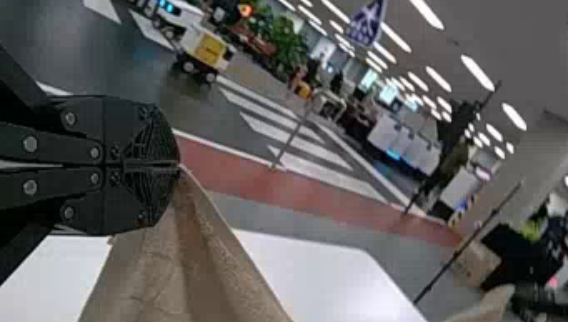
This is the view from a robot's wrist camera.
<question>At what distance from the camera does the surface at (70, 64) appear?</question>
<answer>333 centimeters</answer>
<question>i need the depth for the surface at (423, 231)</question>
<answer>532 centimeters</answer>
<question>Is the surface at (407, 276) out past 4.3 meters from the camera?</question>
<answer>no</answer>
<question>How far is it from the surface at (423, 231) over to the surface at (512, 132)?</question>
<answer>348 centimeters</answer>
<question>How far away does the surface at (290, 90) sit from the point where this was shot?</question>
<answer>855 centimeters</answer>
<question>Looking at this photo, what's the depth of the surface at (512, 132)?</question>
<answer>708 centimeters</answer>
